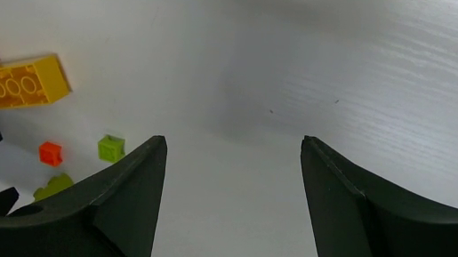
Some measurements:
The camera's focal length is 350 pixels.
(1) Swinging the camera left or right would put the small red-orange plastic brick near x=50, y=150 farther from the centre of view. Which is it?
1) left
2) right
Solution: 2
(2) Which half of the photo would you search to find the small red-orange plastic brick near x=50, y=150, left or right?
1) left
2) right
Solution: 1
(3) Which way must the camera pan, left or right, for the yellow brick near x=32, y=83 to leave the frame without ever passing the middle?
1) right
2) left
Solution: 1
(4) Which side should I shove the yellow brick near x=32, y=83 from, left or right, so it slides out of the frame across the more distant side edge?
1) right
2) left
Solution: 2
